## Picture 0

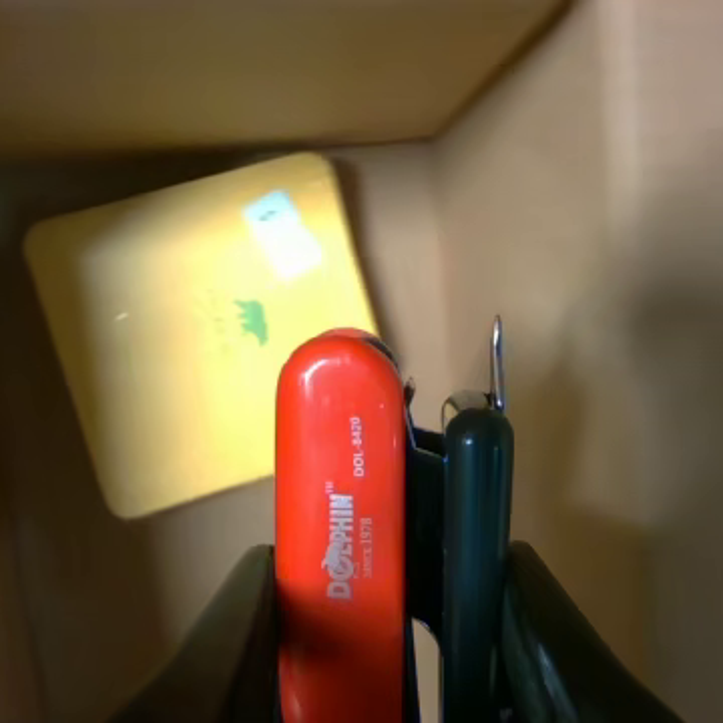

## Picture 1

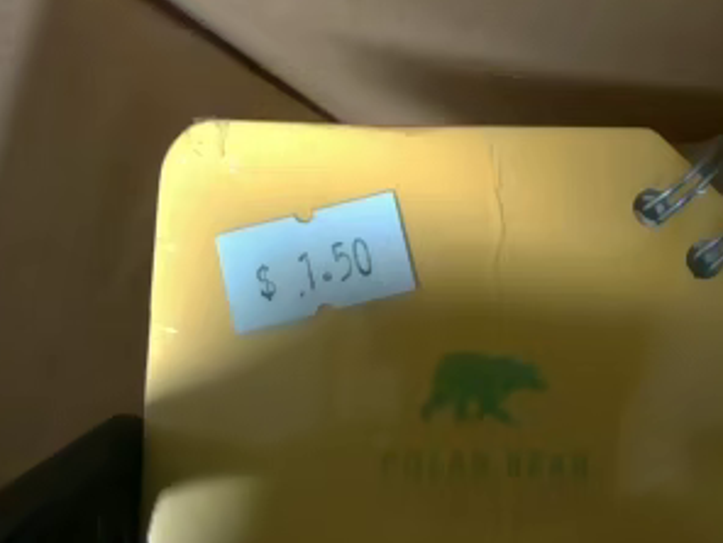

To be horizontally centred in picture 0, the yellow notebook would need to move right.
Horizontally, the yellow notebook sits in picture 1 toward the right.
